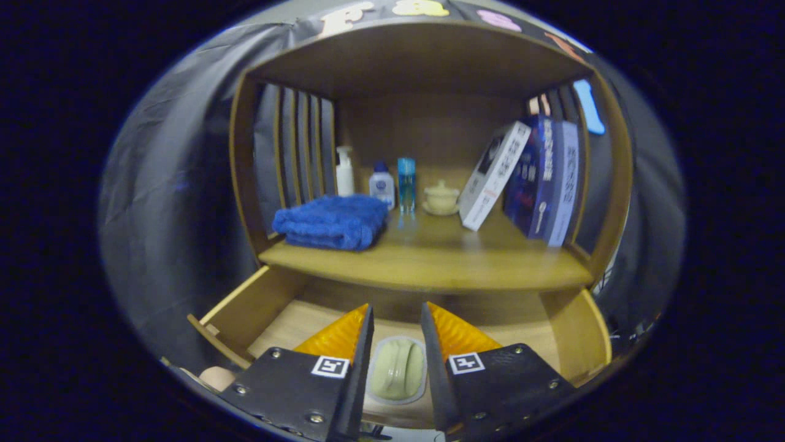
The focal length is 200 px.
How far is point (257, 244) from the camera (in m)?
0.27
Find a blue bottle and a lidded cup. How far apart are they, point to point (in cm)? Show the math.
Blue bottle: at (406, 178), depth ≈ 42.7 cm
Lidded cup: at (441, 197), depth ≈ 40.8 cm
Gap in the image plane ≈ 9.1 cm
Depth gap = 42.7 - 40.8 = 1.9 cm
Total distance = √(gap in the image plane² + depth gap²) = √(9.1² + 1.9²) = 9.3 cm
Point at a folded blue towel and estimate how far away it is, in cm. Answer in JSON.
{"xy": [331, 221], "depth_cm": 28.1}
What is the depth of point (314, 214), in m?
0.29
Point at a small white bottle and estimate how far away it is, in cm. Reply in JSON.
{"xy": [382, 187], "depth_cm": 46.4}
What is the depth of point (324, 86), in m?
0.33
